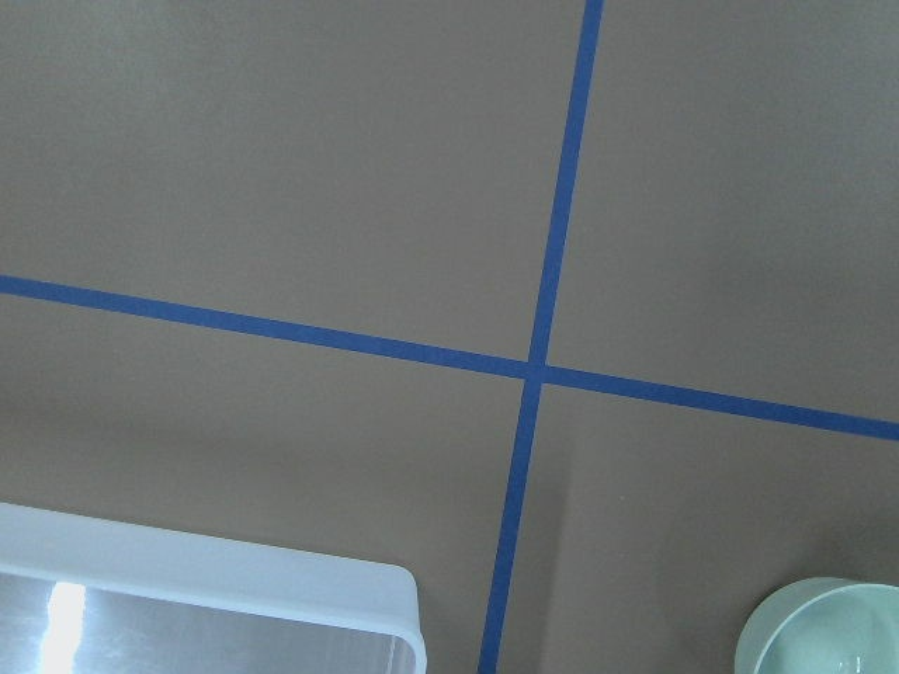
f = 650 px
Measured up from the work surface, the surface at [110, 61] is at 0.0 centimeters.
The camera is 36.3 centimeters above the work surface.
